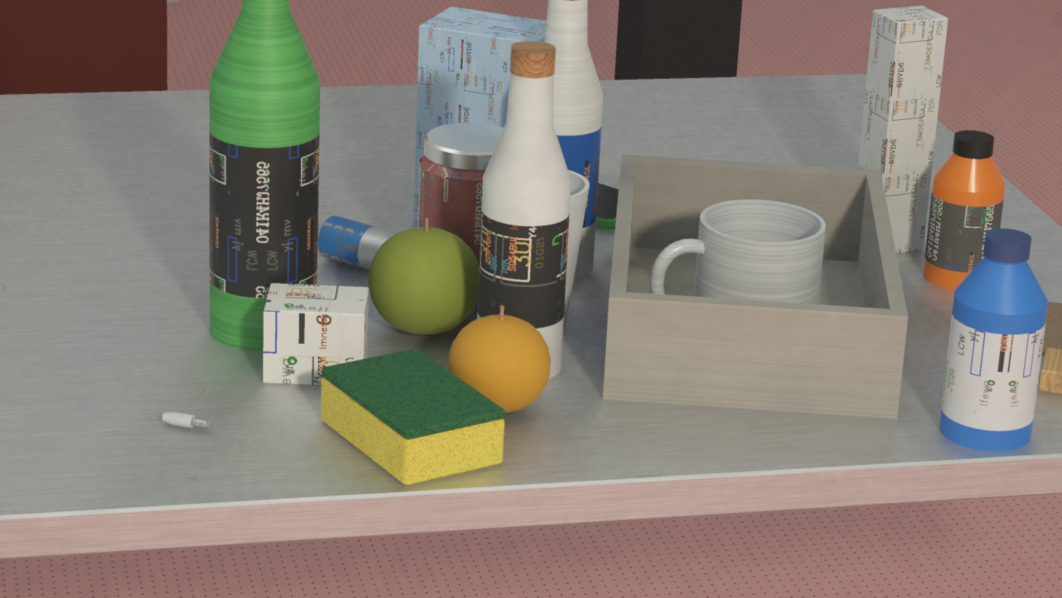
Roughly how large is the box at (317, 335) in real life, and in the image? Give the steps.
True span ≈ 7.0 cm
Endpoints: (263, 333), (366, 337)
Apparent span = √((366 - 263)² + (337 - 333)²) = 103 px
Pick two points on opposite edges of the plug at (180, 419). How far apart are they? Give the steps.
True span ≈ 3.1 cm
Endpoints: (162, 416), (209, 424)
Apparent span = √((209 - 162)² + (424 - 416)²) = 48 px
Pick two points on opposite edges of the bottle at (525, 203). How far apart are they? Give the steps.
True span ≈ 18.9 cm
Endpoints: (520, 318), (533, 40)
Apparent span = √((533 - 520)² + (318 - 40)²) = 278 px
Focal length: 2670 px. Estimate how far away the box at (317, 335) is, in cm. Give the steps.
Distance from the camera = focal length × true span / apparent span = 2670 × 7.0 / 103 = 181.5 cm
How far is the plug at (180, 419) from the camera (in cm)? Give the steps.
Distance from the camera = focal length × true span / apparent span = 2670 × 3.1 / 48 = 172.4 cm
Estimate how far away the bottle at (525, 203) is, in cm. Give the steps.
Distance from the camera = focal length × true span / apparent span = 2670 × 18.9 / 278 = 181.5 cm
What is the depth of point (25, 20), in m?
3.224
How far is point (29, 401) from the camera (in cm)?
177.3
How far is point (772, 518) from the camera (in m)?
3.028
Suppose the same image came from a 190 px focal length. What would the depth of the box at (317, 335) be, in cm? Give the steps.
Distance from the camera = focal length × true span / apparent span = 190 × 7.0 / 103 = 12.9 cm
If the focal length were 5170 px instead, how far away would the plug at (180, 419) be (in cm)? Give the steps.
Distance from the camera = focal length × true span / apparent span = 5170 × 3.1 / 48 = 333.9 cm
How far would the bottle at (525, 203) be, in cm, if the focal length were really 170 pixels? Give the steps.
Distance from the camera = focal length × true span / apparent span = 170 × 18.9 / 278 = 11.6 cm
